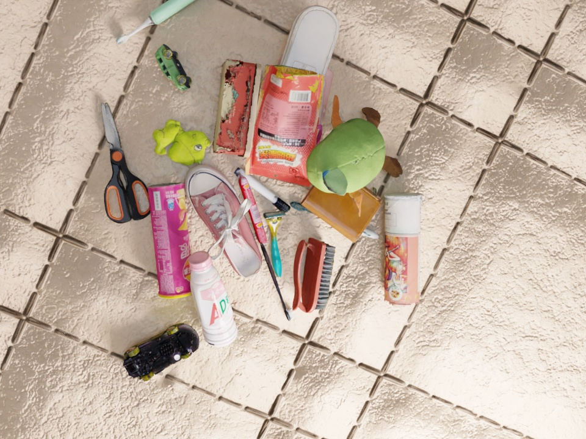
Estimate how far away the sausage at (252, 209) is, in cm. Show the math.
Edge pixels: (241, 175), (264, 244)
True size across the view ≈ 14.1 cm
Size in the image = √((264 − 241)² + (244 − 175)²) = 73 px
Focal length ≈ 560 px
Depth = focal length × true size / size in the image = 560 × 14.1 / 73 = 108.2 cm
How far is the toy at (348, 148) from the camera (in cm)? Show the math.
Edge pixels: (372, 108), (335, 194)
True size across the view ≈ 17.2 cm
Size in the image = √((372 − 335)² + (194 − 108)²) = 94 px
Depth = focal length × true size / size in the image = 560 × 17.2 / 94 = 102.5 cm
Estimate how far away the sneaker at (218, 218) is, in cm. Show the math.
Edge pixels: (192, 167), (258, 270)
True size across the view ≈ 22.9 cm
Size in the image = √((258 − 192)² + (270 − 167)²) = 122 px
Depth = focal length × true size / size in the image = 560 × 22.9 / 122 = 105.1 cm
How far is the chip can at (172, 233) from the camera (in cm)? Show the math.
Edge pixels: (166, 184), (176, 298)
True size across the view ≈ 21.5 cm
Size in the image = √((176 − 166)² + (298 − 184)²) = 114 px
Depth = focal length × true size / size in the image = 560 × 21.5 / 114 = 105.6 cm
